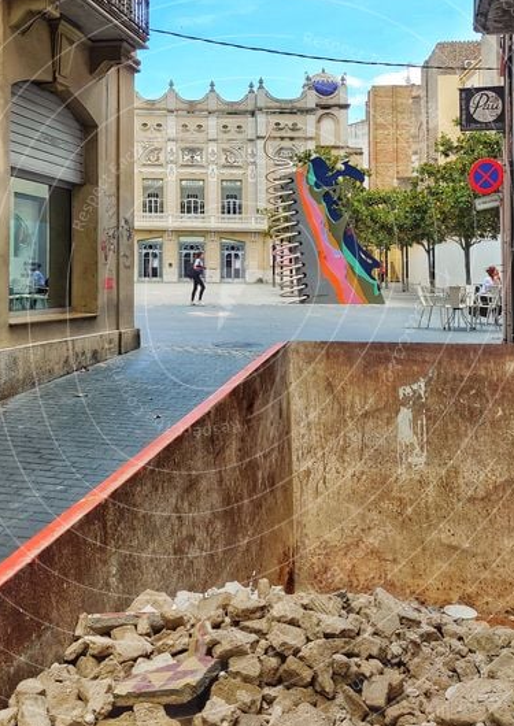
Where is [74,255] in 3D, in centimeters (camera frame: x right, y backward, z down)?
(-272, -1169, -161)

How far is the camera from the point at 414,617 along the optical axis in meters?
4.54

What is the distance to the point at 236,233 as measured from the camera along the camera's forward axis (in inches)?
2014

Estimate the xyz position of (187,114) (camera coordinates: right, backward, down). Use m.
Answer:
(-3.53, -39.42, -12.55)

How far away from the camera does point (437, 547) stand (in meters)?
5.82

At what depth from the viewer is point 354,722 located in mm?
2977

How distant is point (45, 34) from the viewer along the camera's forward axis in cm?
948

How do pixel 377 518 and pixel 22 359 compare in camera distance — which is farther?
pixel 22 359

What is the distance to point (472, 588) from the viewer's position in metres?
5.72

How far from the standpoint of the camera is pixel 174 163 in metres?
43.8

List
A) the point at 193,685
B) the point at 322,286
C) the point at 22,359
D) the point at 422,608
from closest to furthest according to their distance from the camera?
the point at 193,685
the point at 422,608
the point at 22,359
the point at 322,286

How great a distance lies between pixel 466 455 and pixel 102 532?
3479mm

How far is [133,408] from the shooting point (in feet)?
26.2

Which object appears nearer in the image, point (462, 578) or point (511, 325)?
point (462, 578)

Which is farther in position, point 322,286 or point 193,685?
point 322,286

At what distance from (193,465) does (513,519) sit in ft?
8.70

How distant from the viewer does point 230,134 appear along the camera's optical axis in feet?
143

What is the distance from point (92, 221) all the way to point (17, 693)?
32.6 feet

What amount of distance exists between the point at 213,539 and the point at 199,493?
1.17 ft

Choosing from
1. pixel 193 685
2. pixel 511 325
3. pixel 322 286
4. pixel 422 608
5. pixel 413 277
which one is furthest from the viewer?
pixel 413 277

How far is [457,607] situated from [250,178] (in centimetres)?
4465

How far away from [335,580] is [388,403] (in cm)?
136

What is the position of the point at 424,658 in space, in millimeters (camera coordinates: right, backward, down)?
(811, -3959, 1433)
